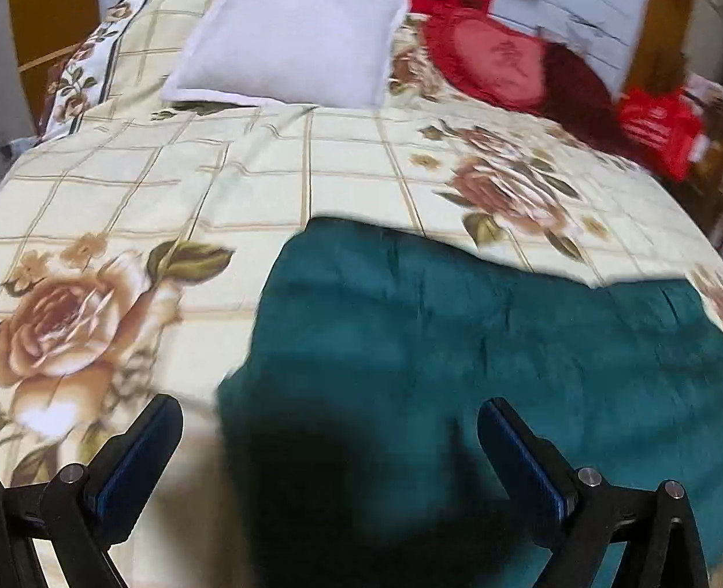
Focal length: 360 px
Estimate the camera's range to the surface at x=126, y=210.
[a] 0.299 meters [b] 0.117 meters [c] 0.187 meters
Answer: [a]
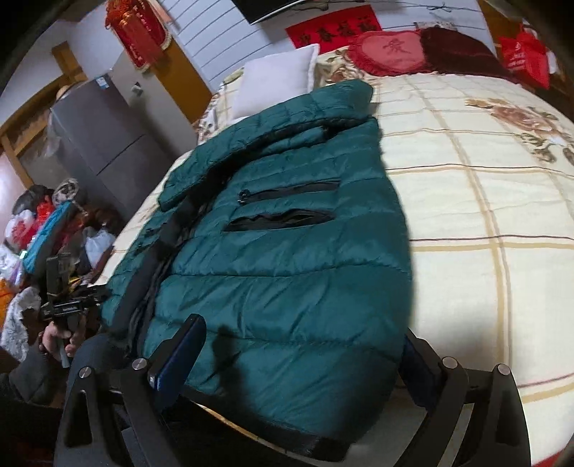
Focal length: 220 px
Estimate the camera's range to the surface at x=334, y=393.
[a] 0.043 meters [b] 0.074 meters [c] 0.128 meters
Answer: [b]
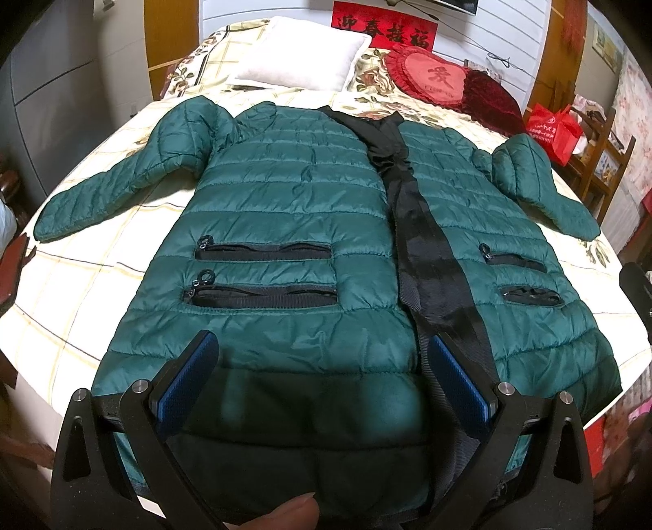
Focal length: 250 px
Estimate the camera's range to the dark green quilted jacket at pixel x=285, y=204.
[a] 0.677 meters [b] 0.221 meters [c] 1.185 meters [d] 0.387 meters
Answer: [b]
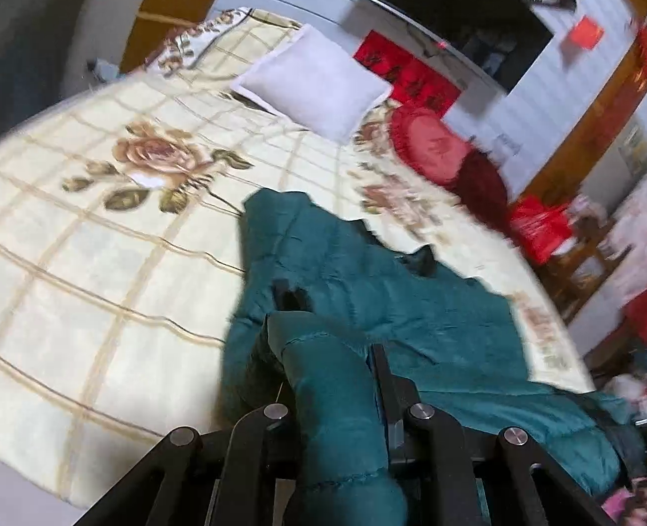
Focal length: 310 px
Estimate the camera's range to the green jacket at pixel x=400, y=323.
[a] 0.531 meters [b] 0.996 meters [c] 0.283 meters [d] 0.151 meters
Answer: [c]
